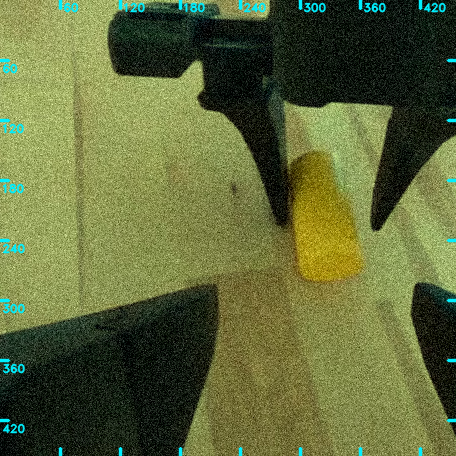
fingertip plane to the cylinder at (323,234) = 0.083 metres
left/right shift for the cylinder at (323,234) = Right by 0.010 metres
